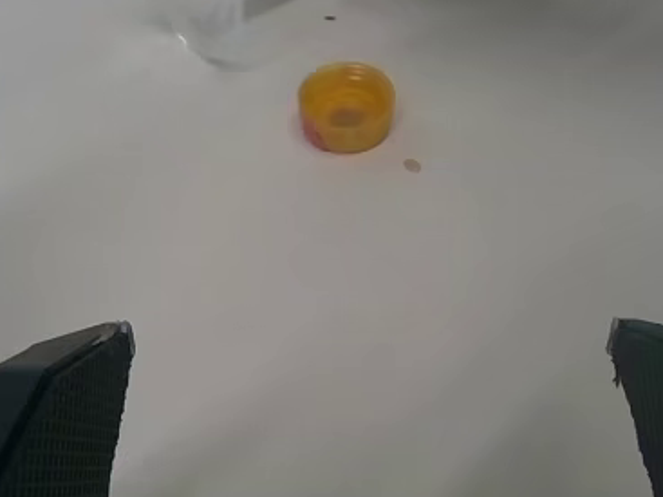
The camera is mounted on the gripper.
Ranking the spot at (223, 18) and the spot at (660, 449) by depth, the farther comes out as the spot at (223, 18).
From where the picture was taken, the spot at (629, 380) is about 10 cm away.
The photo places the spot at (369, 53) at a depth of 25 cm.
Between the spot at (210, 118) and the spot at (64, 421), the object deeper in the scene is the spot at (210, 118).
The spot at (85, 369) lies at roughly 8 cm from the camera.
The actual distance between the spot at (85, 369) and the spot at (210, 118) is close to 16 cm.
Measured point to point, the spot at (629, 380) and the spot at (369, 53) are 18 cm apart.
The direct distance between the spot at (660, 449) and the spot at (223, 18) works out to 22 cm.
